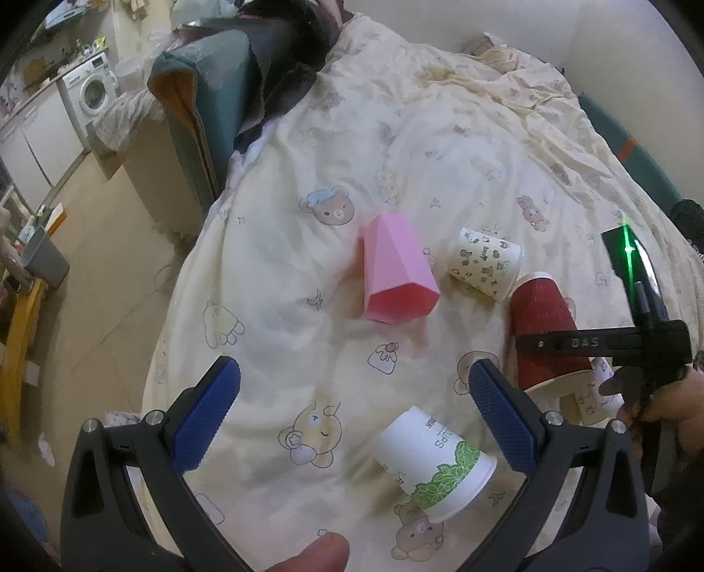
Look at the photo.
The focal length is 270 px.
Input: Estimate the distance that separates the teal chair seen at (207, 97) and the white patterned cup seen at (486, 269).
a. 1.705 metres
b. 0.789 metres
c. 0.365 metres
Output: c.
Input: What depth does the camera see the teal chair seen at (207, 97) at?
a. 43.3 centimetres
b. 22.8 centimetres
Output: b.
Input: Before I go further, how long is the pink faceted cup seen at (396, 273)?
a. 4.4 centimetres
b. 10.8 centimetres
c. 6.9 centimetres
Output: b.
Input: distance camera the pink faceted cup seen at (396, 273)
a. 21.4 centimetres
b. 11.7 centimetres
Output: a.
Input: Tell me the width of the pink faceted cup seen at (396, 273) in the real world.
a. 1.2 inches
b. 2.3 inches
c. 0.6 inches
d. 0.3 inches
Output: b.
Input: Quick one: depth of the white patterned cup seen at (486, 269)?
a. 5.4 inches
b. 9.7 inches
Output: b.
